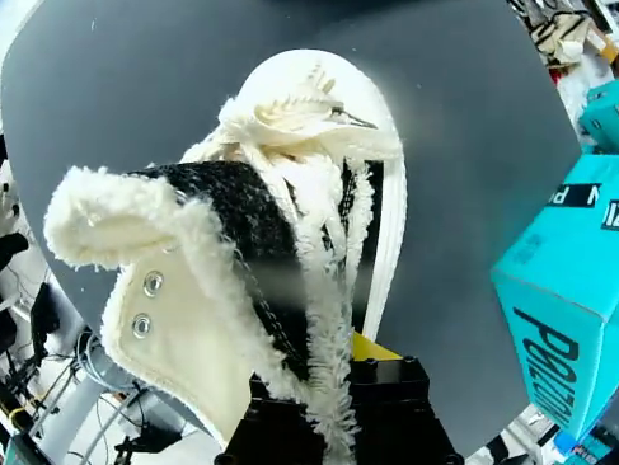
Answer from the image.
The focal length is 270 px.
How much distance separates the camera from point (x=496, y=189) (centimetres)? I'd estimate 23.4 cm.
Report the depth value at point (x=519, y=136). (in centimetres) Approximately 22.8 cm.
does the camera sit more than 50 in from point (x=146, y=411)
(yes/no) no
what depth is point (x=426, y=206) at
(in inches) 9.0 in.
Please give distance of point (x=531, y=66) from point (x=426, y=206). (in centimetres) About 27.7 cm apart.
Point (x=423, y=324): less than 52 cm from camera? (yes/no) yes
